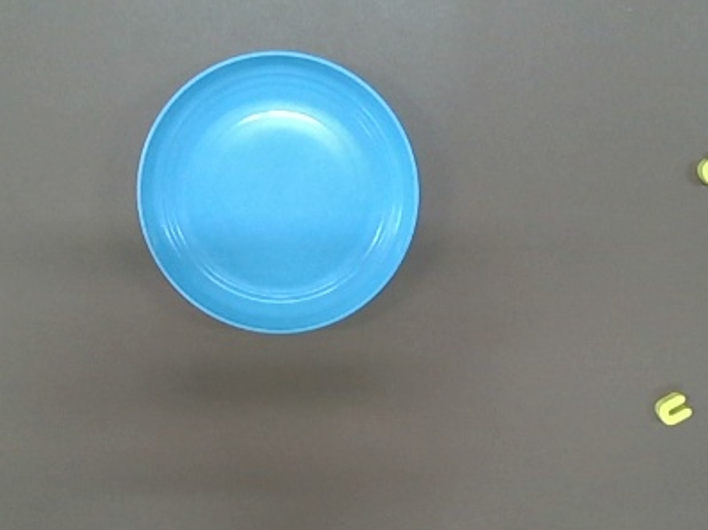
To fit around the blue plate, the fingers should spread 0.20 m.
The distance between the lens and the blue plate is 0.50 m.
